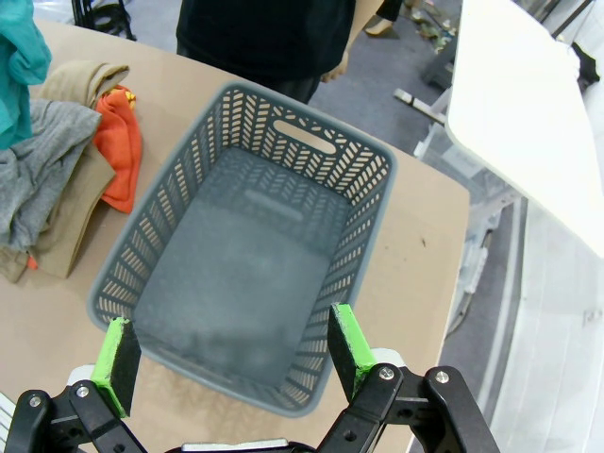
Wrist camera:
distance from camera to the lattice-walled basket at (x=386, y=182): 36.9 cm
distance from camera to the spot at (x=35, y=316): 38.0 cm
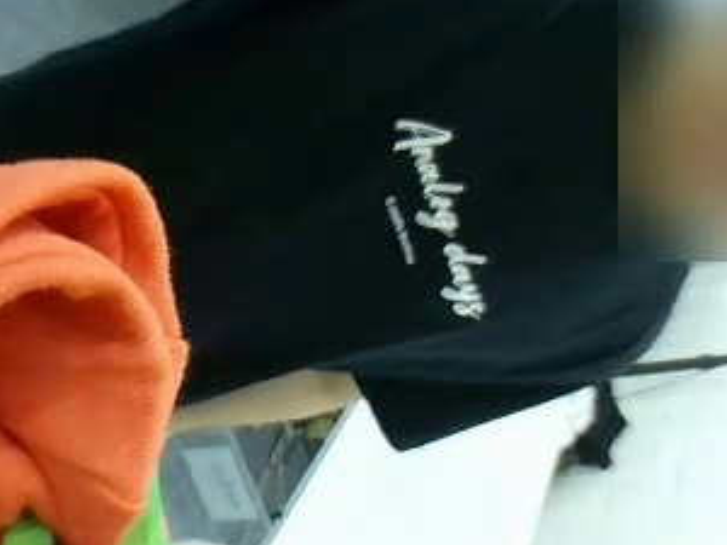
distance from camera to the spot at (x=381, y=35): 43.3 cm
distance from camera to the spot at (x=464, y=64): 43.7 cm
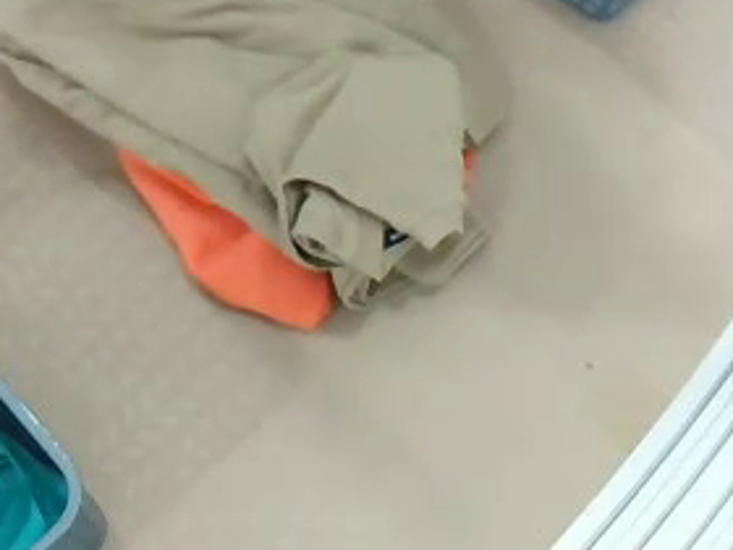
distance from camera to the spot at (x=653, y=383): 54.4 cm
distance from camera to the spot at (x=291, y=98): 46.9 cm
